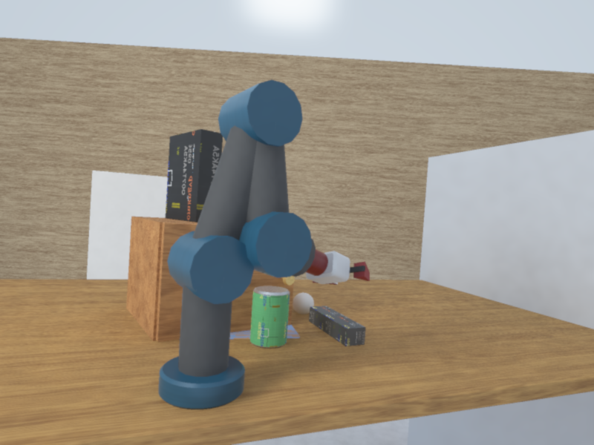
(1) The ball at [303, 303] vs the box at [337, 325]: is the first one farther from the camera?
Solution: Yes
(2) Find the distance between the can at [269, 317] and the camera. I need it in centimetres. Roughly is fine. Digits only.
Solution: 75
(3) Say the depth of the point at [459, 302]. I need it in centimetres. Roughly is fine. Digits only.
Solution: 131
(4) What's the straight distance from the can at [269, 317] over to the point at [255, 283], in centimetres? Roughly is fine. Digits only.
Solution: 12
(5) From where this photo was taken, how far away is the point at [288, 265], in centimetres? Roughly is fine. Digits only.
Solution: 54
